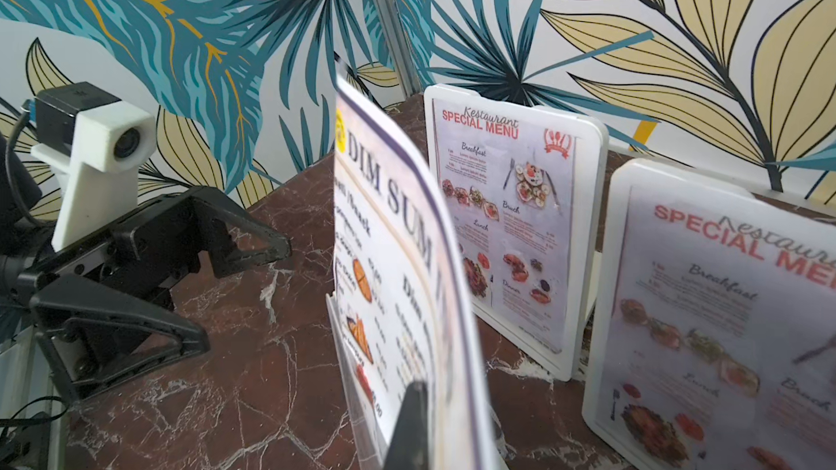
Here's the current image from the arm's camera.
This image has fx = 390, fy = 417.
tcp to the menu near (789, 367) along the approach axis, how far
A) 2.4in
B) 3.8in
A
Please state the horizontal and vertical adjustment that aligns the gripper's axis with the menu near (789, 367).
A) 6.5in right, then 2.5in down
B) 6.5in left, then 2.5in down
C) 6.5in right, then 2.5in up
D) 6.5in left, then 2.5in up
A
